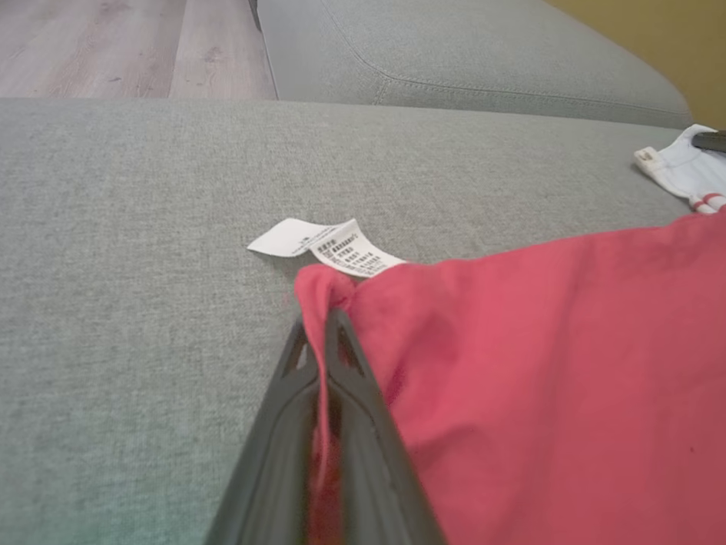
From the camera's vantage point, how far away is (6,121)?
0.558ft

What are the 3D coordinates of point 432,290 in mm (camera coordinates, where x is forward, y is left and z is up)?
(132, -23, -6)

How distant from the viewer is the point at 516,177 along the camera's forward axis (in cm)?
21.5

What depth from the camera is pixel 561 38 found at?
57.7 centimetres

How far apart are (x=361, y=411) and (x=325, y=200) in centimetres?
11.3

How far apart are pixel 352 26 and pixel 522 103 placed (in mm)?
236

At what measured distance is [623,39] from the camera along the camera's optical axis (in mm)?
742

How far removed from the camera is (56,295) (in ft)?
0.355

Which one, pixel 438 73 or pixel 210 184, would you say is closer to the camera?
pixel 210 184

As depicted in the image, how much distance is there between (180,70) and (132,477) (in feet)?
4.095

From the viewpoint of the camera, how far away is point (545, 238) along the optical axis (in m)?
0.178

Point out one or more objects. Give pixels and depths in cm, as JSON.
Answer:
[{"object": "label", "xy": [336, 250], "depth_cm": 13.9}]

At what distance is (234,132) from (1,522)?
182 millimetres

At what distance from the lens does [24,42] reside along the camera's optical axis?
38.94 inches

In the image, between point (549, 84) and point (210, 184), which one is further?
point (549, 84)

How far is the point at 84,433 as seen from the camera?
0.278 ft

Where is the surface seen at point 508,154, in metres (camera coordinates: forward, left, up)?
(0.235, -0.085, 0.069)

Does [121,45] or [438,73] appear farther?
[121,45]
